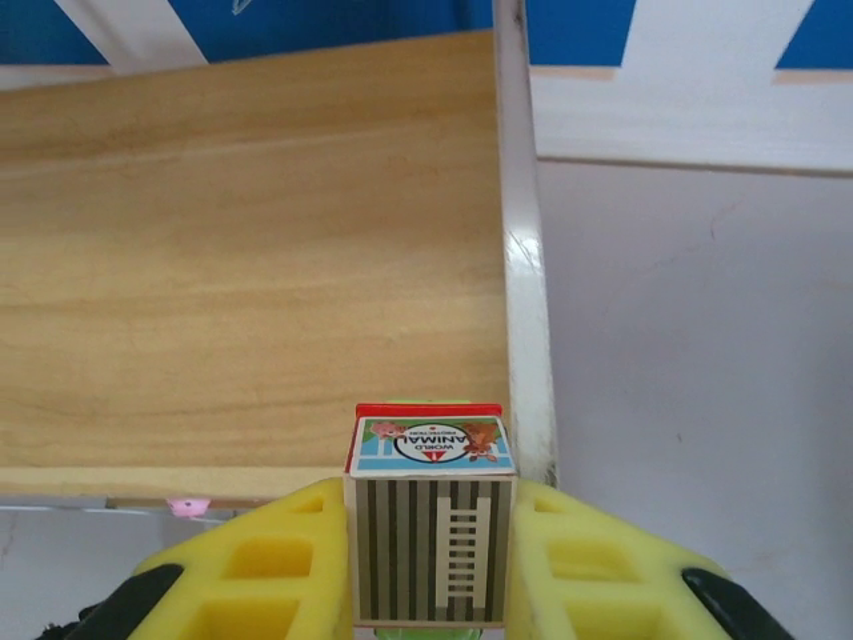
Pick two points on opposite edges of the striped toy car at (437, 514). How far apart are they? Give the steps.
True size ≈ 2.3 cm
Edges: (348, 514), (509, 514)
Size in the image = 509 - 348 = 161 px
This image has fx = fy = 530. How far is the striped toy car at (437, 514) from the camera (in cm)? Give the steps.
Depth = focal length × true size / size in the image = 530 × 2.3 / 161 = 7.6 cm
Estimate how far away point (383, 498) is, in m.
0.076
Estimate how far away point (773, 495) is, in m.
0.440
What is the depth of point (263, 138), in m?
0.227
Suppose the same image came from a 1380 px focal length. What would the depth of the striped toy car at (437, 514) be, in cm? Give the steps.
Depth = focal length × true size / size in the image = 1380 × 2.3 / 161 = 19.7 cm
